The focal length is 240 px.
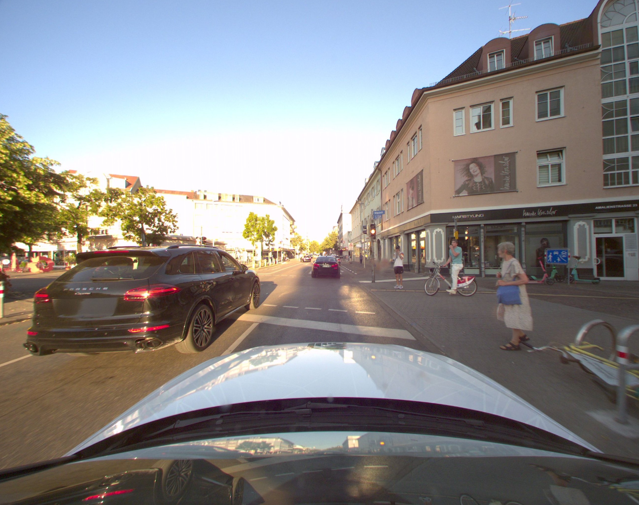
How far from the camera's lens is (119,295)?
9.46ft

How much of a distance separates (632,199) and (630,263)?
118 inches

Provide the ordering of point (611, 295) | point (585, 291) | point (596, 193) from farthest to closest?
point (596, 193)
point (585, 291)
point (611, 295)

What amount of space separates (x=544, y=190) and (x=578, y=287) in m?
5.69

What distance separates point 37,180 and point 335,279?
13784 millimetres

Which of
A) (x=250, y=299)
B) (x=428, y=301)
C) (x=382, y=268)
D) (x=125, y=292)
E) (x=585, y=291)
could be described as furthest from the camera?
(x=382, y=268)

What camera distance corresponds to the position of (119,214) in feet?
69.8

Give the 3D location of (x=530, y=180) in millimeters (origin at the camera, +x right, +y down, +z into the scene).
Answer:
(11213, -3751, 12504)

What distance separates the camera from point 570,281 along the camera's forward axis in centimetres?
1055

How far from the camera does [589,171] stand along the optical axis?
11624mm

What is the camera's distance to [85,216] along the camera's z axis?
83.4 feet

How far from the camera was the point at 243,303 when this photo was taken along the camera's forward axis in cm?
621

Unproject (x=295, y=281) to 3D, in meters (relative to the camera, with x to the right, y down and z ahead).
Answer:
(-1.30, 1.56, 13.07)

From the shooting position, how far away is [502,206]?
42.2ft

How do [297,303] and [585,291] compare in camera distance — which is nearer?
[297,303]

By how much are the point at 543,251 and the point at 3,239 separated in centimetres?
2405

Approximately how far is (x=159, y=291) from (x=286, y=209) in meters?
78.0

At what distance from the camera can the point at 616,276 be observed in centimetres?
1135

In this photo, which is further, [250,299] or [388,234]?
[388,234]

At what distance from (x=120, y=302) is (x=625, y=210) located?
1896cm

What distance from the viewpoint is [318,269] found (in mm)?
14762

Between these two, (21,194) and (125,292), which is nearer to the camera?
(125,292)

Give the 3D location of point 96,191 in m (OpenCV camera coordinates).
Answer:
(-22.76, -6.08, 24.85)
